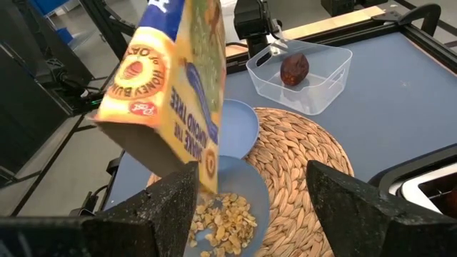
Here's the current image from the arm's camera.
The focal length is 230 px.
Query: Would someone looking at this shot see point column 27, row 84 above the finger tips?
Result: Yes
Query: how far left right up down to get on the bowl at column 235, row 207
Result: 2 millimetres left, then 176 millimetres down
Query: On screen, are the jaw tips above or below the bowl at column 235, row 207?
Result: Above
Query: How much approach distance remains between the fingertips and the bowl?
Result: 188 millimetres
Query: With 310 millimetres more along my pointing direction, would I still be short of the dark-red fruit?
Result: Yes
